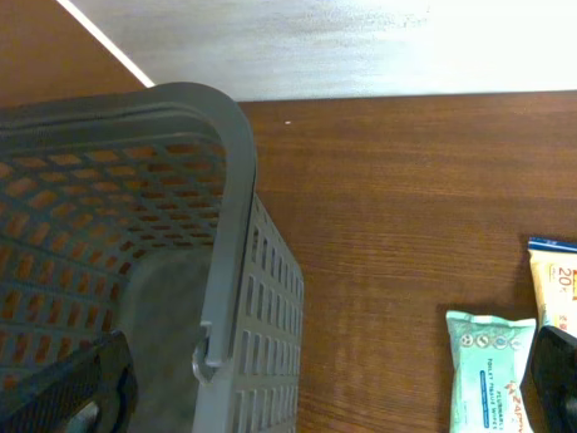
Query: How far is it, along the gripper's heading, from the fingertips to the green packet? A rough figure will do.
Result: about 23 centimeters
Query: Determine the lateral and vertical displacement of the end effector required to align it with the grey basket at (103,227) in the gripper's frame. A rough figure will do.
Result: left by 26 centimeters and down by 14 centimeters
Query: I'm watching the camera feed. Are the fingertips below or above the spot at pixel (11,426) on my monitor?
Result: above
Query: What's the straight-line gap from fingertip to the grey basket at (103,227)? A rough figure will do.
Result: about 43 centimeters
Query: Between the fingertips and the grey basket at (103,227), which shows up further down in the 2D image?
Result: the fingertips
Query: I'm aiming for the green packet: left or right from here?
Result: right
